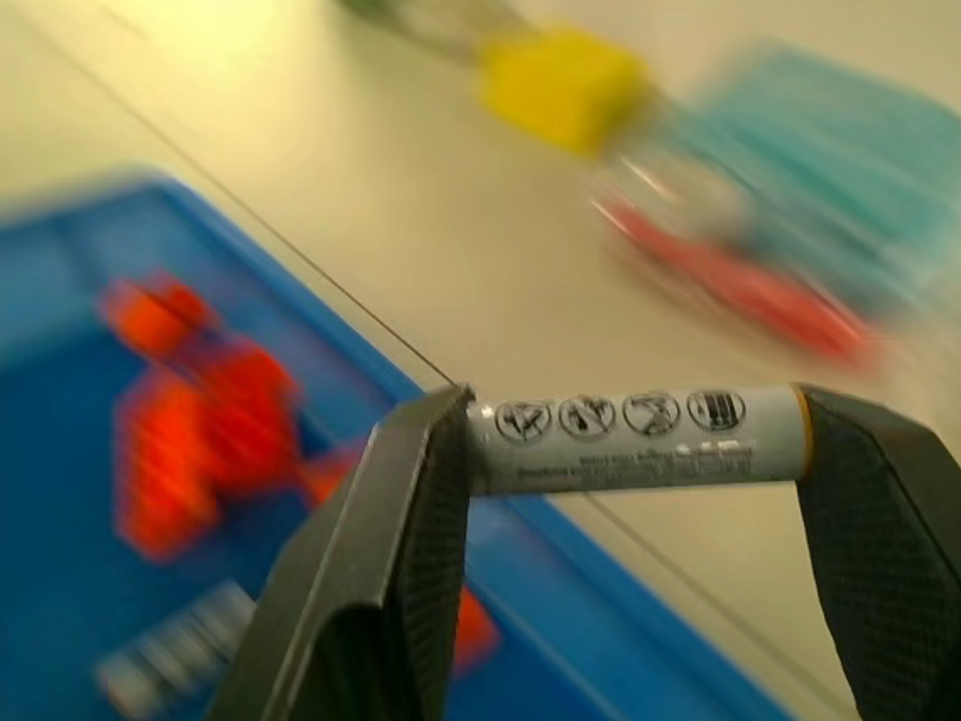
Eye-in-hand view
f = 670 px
The actual length of the small silver-grey cylindrical battery at [711, 434] is close to 4.5 centimetres.
The real width of the small silver-grey cylindrical battery at [711, 434] is roughly 1.3 centimetres.
In terms of distance to the camera, between the small silver-grey cylindrical battery at [711, 434] and the blue bin at [598, 679] the larger belongs to the blue bin.
The real-world distance between the small silver-grey cylindrical battery at [711, 434] and the blue bin at [598, 679] is approximately 15.2 centimetres.
